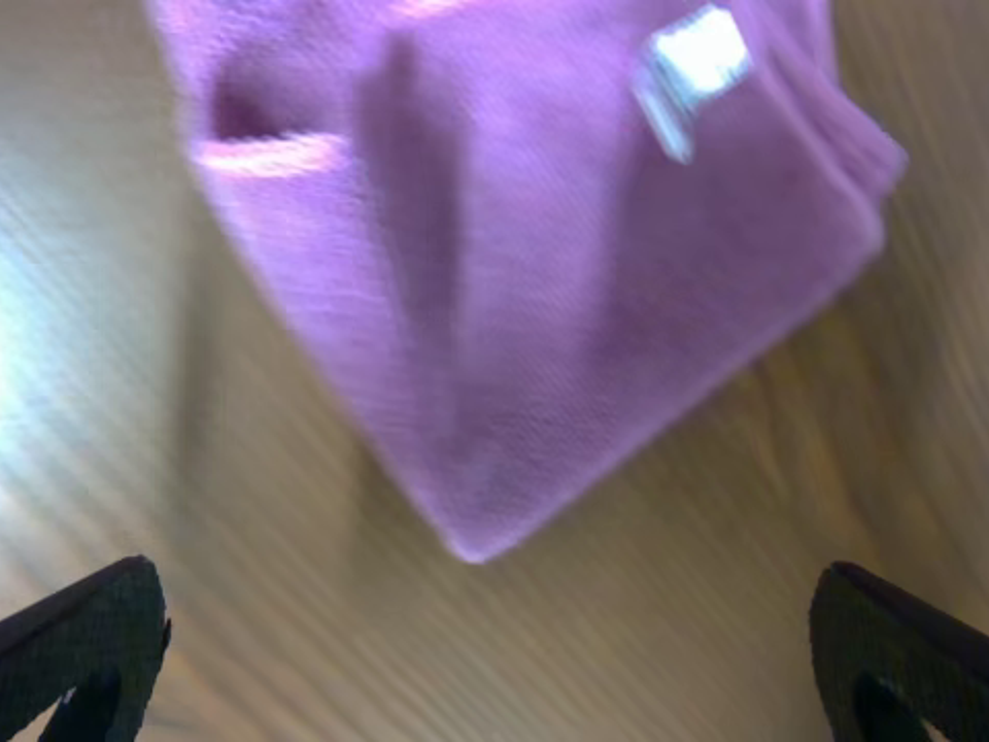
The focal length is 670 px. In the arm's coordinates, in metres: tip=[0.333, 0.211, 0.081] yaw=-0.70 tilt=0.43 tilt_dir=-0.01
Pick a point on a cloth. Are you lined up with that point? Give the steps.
Cloth: at (528, 279)
Going straight down, the gripper lands at: (369, 450)
Offset right in the picture ≈ 0.037 m
Offset up in the picture ≈ 0.046 m
Picture right, in the arm's axes = (cos(yaw), sin(yaw)) = (cos(-0.70), sin(-0.70)) = (0.765, -0.644)
Picture up, in the arm's axes = (-sin(yaw), cos(yaw)) = (0.644, 0.765)
Move = offset right × picture right + offset up × picture up = 0.037 × (0.765, -0.644) + 0.046 × (0.644, 0.765) = (0.058, 0.011) m
Target = tip + move = (0.333, 0.211) + (0.058, 0.011) = (0.391, 0.222) m
Distance to move = √(0.058² + 0.011²) = 0.059 m
Lined up (within 0.02 m)? 0.059 ≥ 0.02, so no
